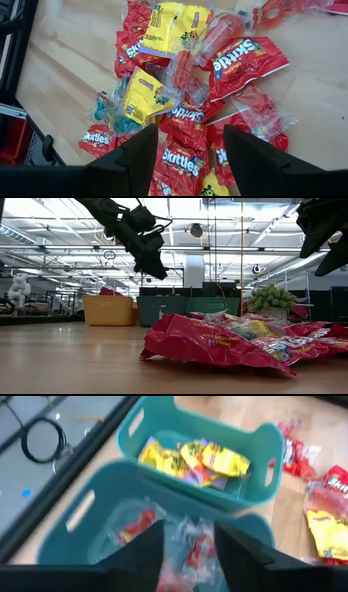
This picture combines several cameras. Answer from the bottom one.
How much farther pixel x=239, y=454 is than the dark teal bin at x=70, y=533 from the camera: 11 centimeters.
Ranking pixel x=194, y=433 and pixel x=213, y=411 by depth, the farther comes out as pixel x=213, y=411.
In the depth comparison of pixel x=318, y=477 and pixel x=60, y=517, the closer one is pixel x=60, y=517.
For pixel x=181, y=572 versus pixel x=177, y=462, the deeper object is pixel x=177, y=462.
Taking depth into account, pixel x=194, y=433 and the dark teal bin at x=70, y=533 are 24 centimeters apart.
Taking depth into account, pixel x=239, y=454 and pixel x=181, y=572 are 21 centimeters apart.
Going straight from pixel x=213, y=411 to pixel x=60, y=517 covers 34 centimeters.
